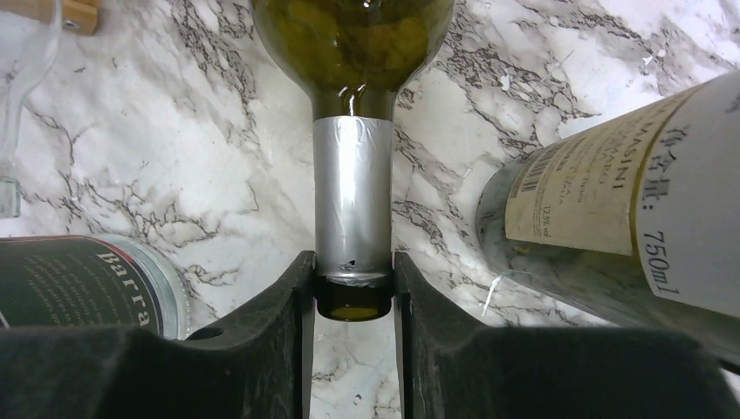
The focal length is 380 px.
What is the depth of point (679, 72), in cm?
22.0
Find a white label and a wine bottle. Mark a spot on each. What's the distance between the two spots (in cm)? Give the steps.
White label: at (687, 202), depth: about 7.5 cm
Wine bottle: at (630, 264), depth: about 9.4 cm
Offset in the image plane: about 1.5 cm
Depth offset = 9.4 - 7.5 = 1.9 cm
Total distance = sqrt(offset in the image plane^2 + depth offset^2) = sqrt(1.5^2 + 1.9^2) = 2.4 cm
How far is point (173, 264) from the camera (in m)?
0.209
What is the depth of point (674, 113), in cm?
8.6
